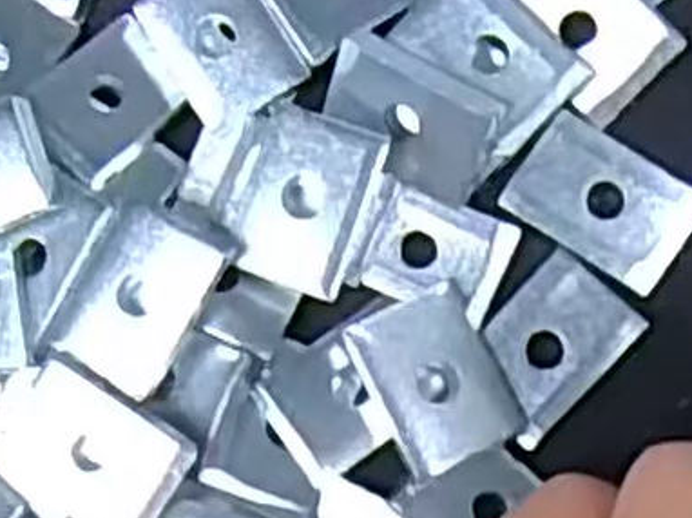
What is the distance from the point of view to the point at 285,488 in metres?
0.22

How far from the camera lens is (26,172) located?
0.670ft

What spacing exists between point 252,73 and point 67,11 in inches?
1.43

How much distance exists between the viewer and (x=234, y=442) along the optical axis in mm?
214

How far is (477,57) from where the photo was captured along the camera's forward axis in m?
0.21

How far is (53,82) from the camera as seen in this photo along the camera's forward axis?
21.3cm

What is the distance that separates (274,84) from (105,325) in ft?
0.16

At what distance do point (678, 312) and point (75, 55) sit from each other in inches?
4.31

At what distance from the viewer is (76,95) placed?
21.6 centimetres

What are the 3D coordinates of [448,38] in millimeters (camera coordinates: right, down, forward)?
(16, -36, 213)

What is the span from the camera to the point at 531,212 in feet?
0.72

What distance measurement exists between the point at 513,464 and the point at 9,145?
3.80 inches

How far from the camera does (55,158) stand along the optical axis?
208 millimetres

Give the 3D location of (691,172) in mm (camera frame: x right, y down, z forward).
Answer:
(56, -14, 218)

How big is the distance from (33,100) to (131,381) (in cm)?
4.9

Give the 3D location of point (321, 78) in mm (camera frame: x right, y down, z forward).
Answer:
(-4, -30, 215)

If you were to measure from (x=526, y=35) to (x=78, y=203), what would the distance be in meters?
0.08

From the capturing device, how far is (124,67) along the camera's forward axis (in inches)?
8.79
